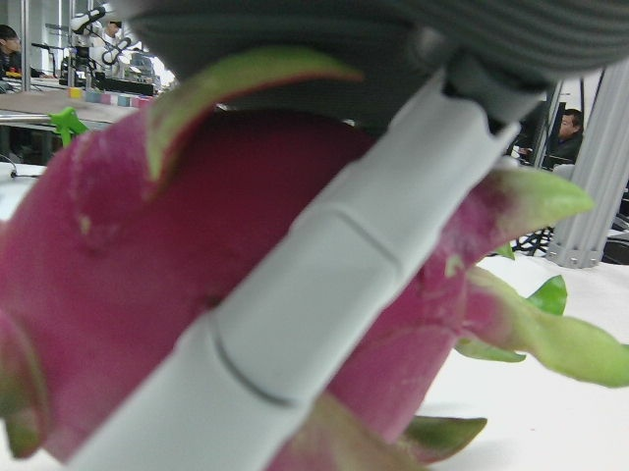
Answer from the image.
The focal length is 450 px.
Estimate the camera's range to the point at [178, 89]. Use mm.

89 mm.

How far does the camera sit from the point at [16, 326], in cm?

9.7 cm.

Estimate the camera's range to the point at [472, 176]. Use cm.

7.4 cm.

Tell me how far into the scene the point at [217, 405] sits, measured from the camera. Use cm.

6.4 cm.

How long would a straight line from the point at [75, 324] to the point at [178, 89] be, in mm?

52 mm.

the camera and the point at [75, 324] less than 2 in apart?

No.

